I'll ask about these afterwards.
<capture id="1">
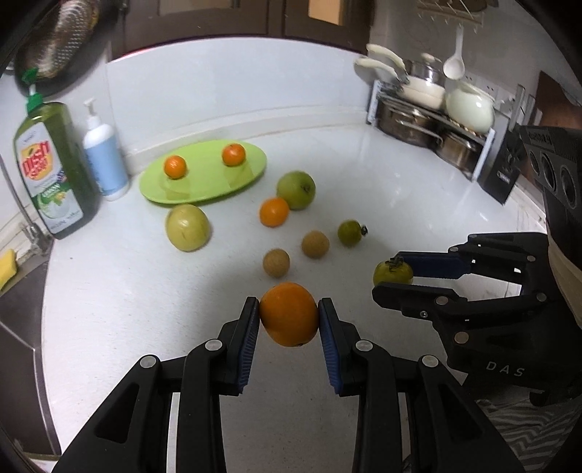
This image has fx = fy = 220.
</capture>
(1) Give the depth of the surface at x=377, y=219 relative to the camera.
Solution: 29.0 centimeters
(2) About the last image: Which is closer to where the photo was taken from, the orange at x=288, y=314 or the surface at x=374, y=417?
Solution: the surface at x=374, y=417
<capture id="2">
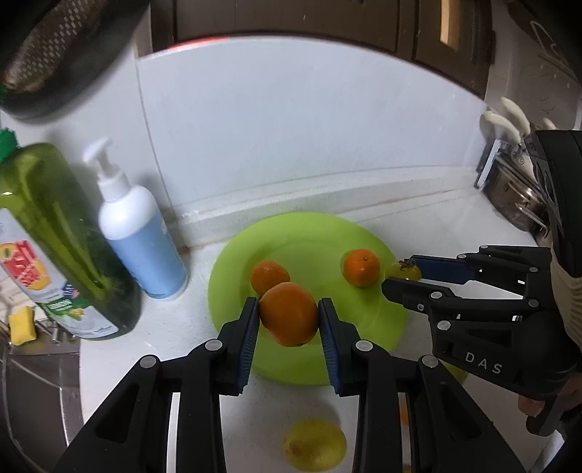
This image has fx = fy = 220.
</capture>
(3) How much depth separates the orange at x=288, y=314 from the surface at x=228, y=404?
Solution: 5.6 centimeters
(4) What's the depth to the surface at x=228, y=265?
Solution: 24.9 centimeters
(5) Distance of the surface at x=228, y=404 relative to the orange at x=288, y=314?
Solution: 13.5 centimeters
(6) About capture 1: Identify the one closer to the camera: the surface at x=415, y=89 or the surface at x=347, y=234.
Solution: the surface at x=347, y=234
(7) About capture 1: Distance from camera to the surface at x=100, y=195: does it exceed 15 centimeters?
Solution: yes
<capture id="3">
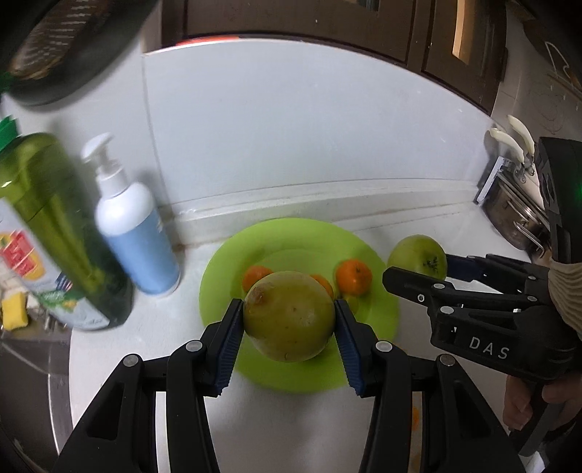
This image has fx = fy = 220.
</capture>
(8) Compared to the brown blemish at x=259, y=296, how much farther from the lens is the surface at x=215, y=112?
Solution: 8.9 centimeters
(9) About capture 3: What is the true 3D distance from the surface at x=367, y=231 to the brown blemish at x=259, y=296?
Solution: 27.9 centimeters
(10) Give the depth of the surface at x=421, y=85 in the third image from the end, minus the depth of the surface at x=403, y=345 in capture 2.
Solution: 23.8 centimeters
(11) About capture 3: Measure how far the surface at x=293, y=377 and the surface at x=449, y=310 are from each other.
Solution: 14.6 centimeters
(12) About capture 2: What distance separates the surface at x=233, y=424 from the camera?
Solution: 14.8 centimeters
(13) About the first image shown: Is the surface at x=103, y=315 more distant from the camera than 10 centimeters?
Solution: yes
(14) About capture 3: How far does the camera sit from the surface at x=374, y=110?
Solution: 23.8 centimeters
